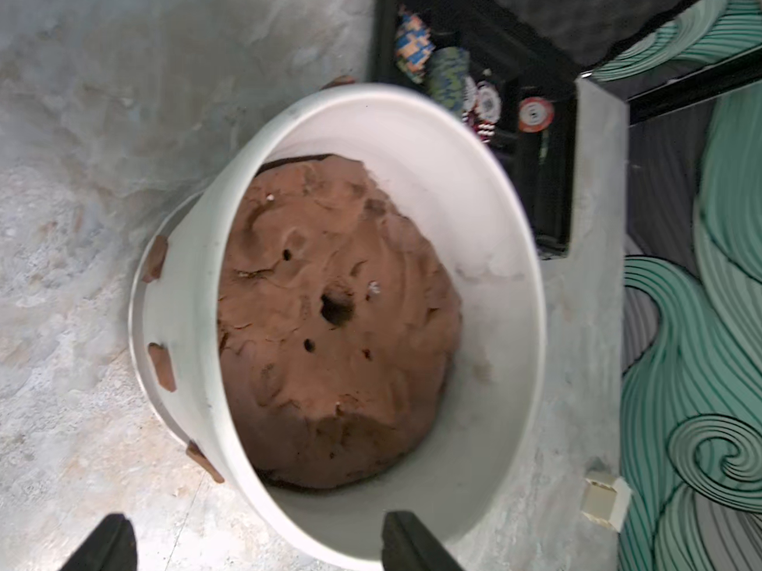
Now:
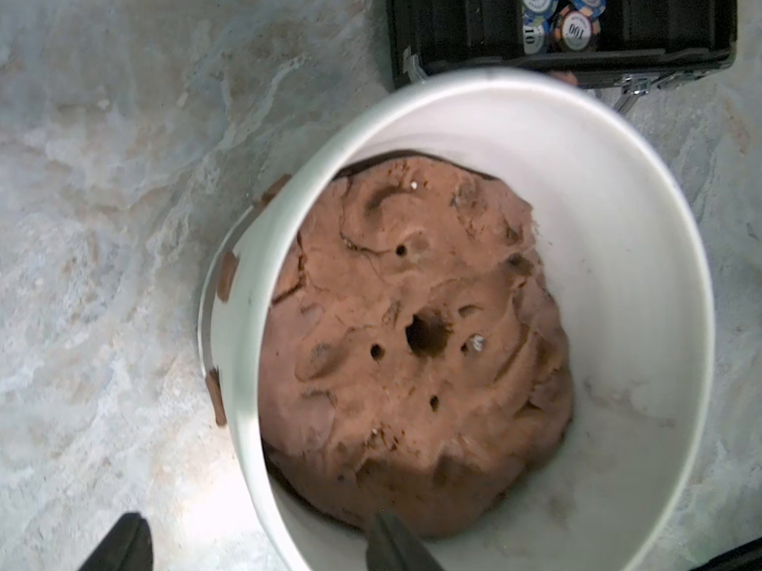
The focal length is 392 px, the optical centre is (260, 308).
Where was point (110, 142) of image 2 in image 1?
[123, 135]
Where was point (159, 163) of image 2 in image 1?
[162, 169]
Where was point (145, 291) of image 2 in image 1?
[115, 276]
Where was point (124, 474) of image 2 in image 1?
[35, 457]
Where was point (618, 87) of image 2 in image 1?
hidden
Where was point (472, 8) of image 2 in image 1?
hidden
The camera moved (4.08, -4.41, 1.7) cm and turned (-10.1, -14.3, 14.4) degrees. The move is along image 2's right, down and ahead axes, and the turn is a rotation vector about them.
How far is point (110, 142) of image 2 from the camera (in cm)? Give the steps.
Match in image 1: (123, 135)
Lens distortion: small, but non-square pixels can throw off triangulation
Depth: about 27.1 cm
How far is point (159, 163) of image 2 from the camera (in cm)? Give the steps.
Match in image 1: (162, 169)
Lens distortion: small, but non-square pixels can throw off triangulation
Depth: about 27.8 cm
